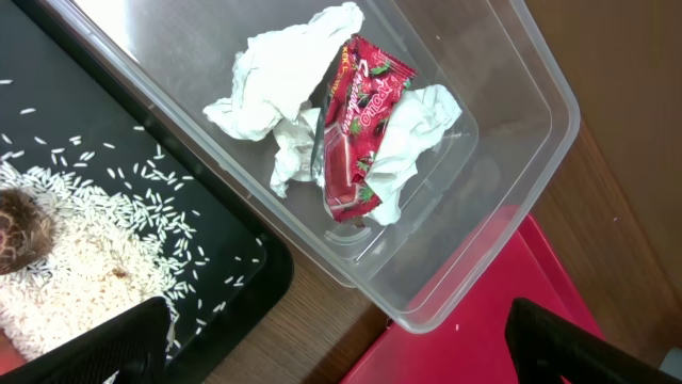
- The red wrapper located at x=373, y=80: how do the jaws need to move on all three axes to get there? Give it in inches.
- Right 0.9 inches, up 1.4 inches and forward 7.1 inches.
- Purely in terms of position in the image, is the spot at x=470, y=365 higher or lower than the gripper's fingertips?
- Lower.
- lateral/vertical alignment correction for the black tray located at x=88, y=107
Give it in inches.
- Left 6.0 inches and up 1.1 inches.
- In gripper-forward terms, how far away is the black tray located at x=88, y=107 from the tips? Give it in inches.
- 5.5 inches.
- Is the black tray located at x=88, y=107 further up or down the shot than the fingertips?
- Up.
